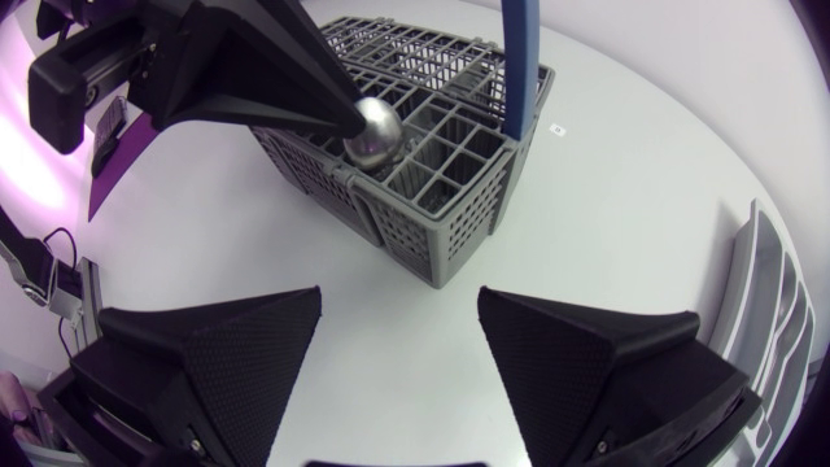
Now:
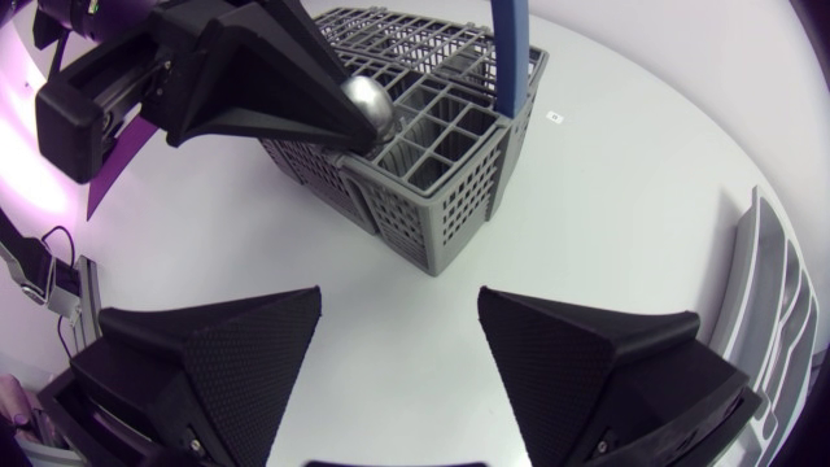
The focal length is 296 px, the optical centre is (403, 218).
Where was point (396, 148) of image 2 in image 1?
[405, 169]
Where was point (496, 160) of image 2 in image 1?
[501, 179]
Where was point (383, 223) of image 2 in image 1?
[389, 238]
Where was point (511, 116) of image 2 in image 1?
[518, 138]
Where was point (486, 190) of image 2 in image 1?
[491, 207]
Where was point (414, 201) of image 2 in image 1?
[423, 224]
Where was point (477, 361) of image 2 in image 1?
[478, 369]
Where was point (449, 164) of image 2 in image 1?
[457, 187]
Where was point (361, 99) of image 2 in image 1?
[371, 118]
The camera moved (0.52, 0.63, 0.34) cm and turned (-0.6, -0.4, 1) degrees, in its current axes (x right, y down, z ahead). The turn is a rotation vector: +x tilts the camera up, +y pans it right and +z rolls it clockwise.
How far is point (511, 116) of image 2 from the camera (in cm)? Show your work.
In image 1: (518, 138)
Lens distortion: too large to triangulate
Depth ≈ 13.4 cm
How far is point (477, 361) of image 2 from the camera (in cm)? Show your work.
In image 1: (478, 369)
Lens distortion: too large to triangulate
Depth ≈ 19.1 cm
